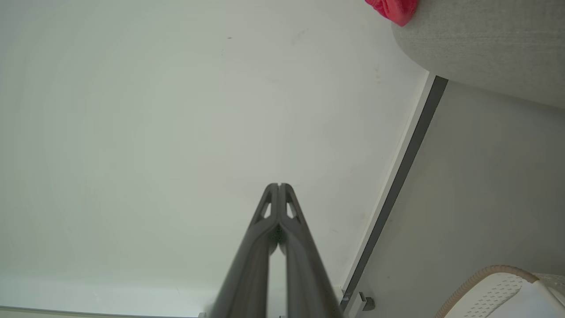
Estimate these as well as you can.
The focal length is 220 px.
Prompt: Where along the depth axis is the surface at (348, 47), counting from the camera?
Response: Roughly 523mm

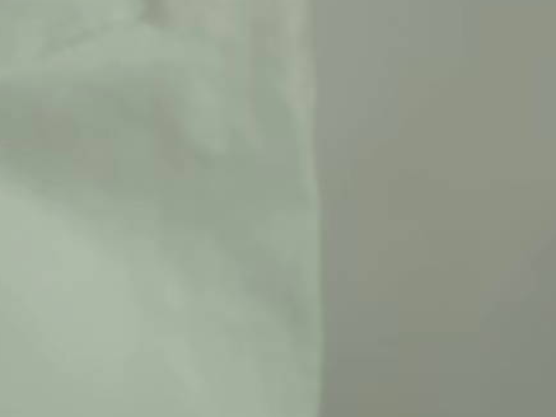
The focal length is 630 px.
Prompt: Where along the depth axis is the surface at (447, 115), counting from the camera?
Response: Roughly 706mm

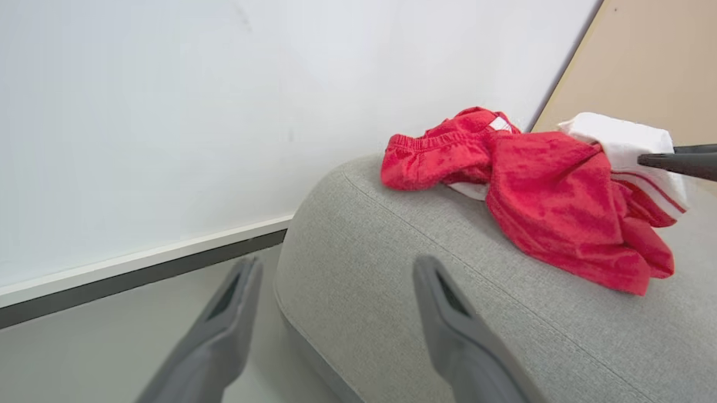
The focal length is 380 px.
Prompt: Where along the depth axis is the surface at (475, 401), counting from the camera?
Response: Roughly 68mm

